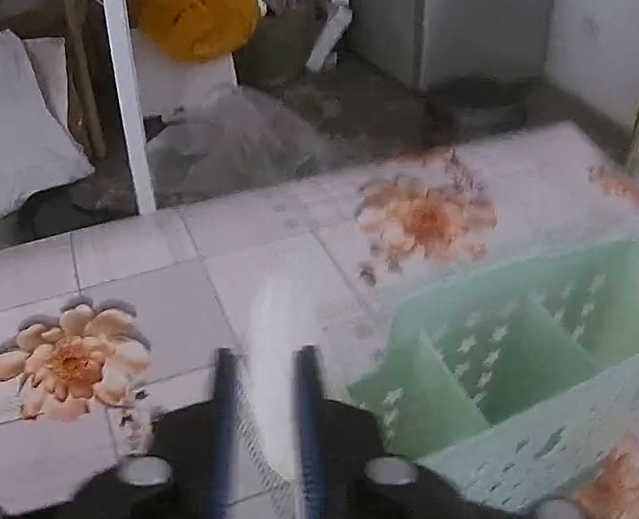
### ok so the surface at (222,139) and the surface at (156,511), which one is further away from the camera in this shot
The surface at (222,139)

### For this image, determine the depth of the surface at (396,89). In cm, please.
About 191.9 centimeters

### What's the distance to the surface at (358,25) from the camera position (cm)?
About 205.8 centimeters

